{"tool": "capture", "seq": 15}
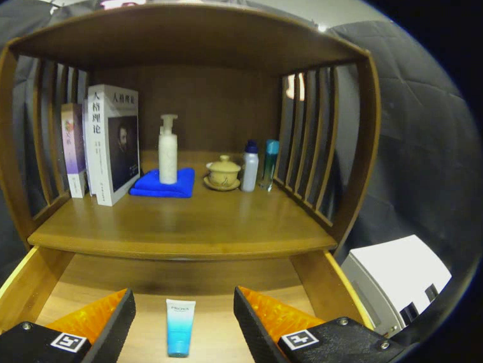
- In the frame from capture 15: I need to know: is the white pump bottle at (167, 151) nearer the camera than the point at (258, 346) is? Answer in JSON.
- {"estimate": false}
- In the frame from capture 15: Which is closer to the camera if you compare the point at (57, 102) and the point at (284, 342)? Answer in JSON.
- {"estimate": "point at (284, 342)"}
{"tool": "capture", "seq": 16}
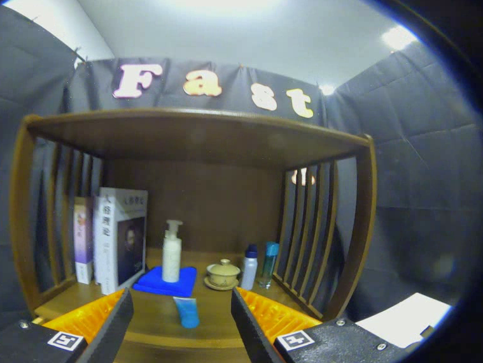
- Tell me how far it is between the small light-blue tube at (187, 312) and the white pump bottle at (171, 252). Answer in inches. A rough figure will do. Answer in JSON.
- {"estimate_in": 7}
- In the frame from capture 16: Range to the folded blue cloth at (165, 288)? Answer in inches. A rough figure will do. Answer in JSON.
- {"estimate_in": 15}
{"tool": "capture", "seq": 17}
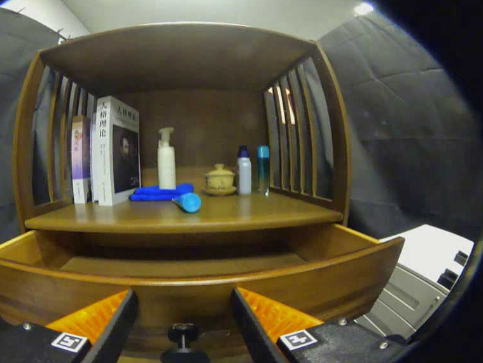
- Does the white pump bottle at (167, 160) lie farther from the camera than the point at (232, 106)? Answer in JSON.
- {"estimate": false}
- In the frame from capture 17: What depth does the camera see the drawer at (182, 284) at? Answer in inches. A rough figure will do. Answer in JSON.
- {"estimate_in": 5}
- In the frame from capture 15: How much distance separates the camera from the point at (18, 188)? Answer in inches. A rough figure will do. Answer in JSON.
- {"estimate_in": 7}
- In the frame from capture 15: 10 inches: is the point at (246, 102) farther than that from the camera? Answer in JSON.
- {"estimate": true}
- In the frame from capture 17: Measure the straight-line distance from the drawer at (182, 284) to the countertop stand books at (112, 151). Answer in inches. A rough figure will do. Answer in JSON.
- {"estimate_in": 14}
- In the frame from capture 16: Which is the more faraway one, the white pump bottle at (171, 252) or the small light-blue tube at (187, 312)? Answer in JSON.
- {"estimate": "white pump bottle"}
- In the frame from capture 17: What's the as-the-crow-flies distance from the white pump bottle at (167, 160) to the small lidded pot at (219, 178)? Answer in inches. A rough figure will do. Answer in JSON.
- {"estimate_in": 5}
